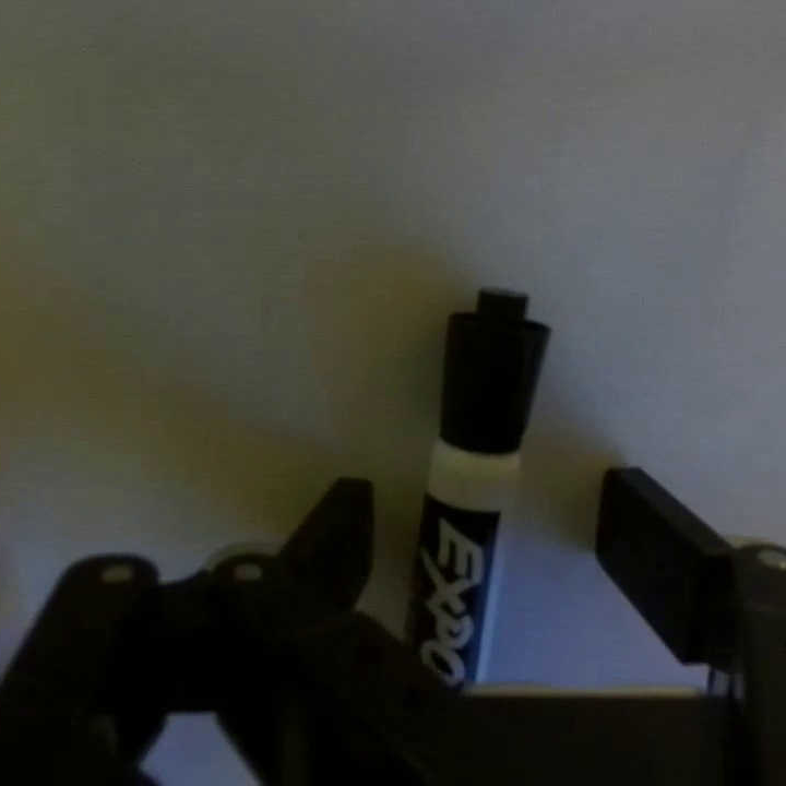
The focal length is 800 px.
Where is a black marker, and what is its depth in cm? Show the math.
Pixel: (491, 382)
Edge pixels: (429, 478), (513, 494)
Apparent size = √((513 − 429)² + (494 − 478)²) = 86 px
Actual size ≈ 1.6 cm
Depth = focal length × actual size / apparent size = 800 × 1.6 / 86 = 14.9 cm
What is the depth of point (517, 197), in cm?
14.6
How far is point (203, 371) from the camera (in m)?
0.149
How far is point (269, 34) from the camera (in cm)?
13.3
